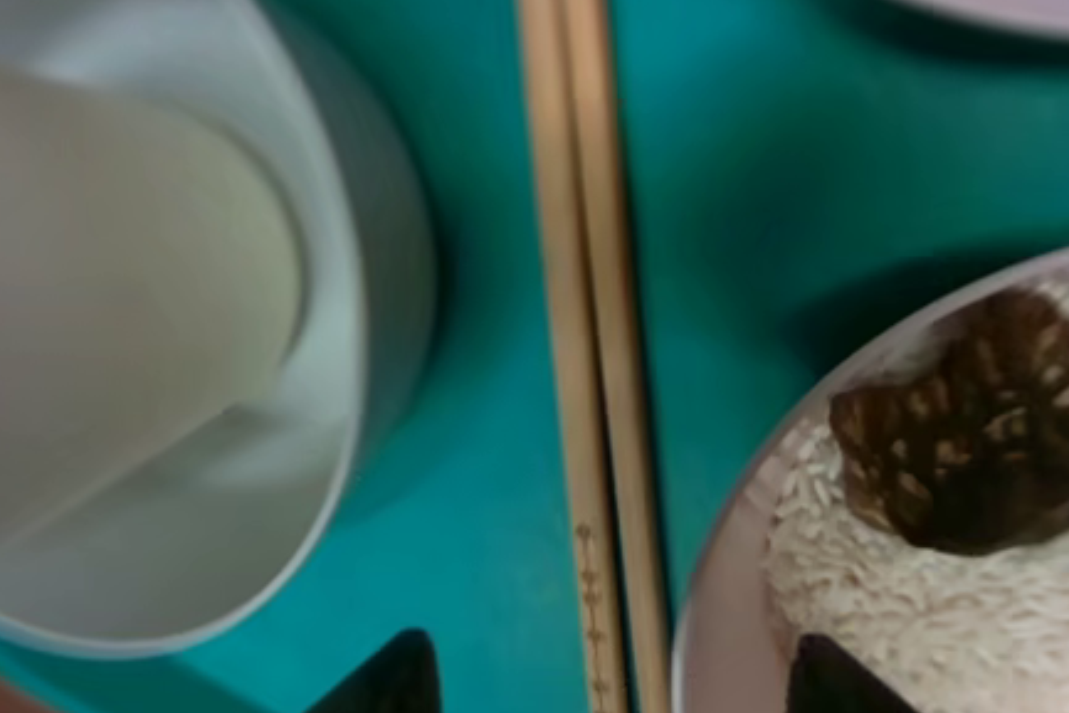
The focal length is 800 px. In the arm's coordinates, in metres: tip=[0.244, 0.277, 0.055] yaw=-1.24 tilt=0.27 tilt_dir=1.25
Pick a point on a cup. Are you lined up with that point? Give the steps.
Cup: pixel (65, 252)
Spot straight below the gripper: (680, 483)
Offset right in the image ≈ -0.066 m
Offset up in the image ≈ 0.048 m
Image right, in the arm's axes = (cos(yaw), sin(yaw)) = (cos(-1.24), sin(-1.24)) = (0.325, -0.946)
Image up, in the arm's axes = (-sin(yaw), cos(yaw)) = (0.946, 0.325)
Move = offset right · image right + offset up · image up = -0.066 · (0.325, -0.946) + 0.048 · (0.946, 0.325) = (0.024, 0.078) m
Goal = tip + move = (0.244, 0.277) + (0.024, 0.078) = (0.268, 0.355) m
Length of the move = √(0.024² + 0.078²) = 0.082 m
Lined up (within 0.02 m)? 0.082 ≥ 0.02, so no
